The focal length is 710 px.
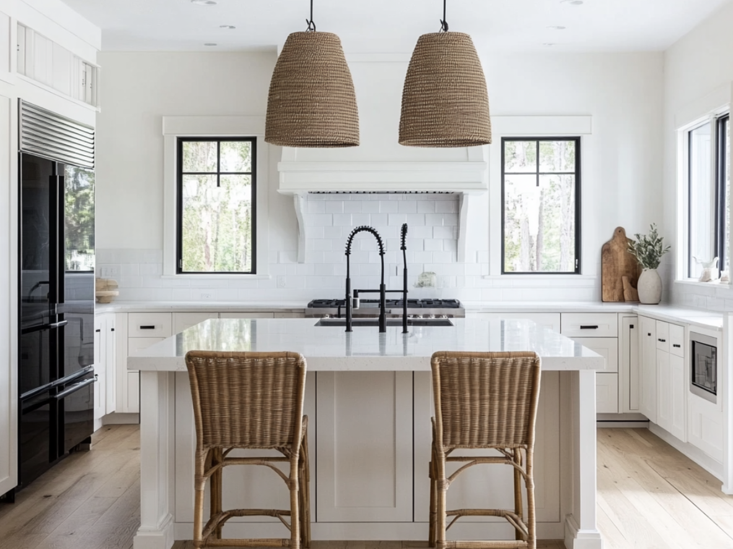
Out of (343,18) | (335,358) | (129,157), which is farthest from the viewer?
(129,157)

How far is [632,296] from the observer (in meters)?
5.61

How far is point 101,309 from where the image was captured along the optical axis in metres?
5.25

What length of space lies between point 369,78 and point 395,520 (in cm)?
340

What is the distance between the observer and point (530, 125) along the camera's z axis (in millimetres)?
5712

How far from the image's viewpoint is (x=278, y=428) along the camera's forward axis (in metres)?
2.57

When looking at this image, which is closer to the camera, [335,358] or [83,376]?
[335,358]

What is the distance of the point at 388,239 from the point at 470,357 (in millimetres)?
3364

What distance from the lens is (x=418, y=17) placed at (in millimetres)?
4826

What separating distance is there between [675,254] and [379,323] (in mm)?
3027

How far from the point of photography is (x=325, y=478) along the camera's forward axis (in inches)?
124

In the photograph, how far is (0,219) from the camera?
12.4 ft

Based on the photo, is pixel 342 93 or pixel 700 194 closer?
pixel 342 93

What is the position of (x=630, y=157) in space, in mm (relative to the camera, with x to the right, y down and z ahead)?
(2166, -957, 5717)

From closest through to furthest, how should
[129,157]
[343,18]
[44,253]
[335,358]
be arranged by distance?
[335,358] → [44,253] → [343,18] → [129,157]

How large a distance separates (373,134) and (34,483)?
322 centimetres

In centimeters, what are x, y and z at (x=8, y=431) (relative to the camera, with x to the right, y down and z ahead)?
(-189, 84, 383)

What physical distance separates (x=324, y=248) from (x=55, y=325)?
223 centimetres

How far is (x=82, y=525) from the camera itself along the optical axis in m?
3.47

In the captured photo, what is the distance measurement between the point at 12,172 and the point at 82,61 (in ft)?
4.08

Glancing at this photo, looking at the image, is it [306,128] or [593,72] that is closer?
[306,128]

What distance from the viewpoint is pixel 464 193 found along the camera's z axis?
5357 millimetres

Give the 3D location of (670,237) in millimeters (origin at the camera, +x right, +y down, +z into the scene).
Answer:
(2410, -292, 5508)
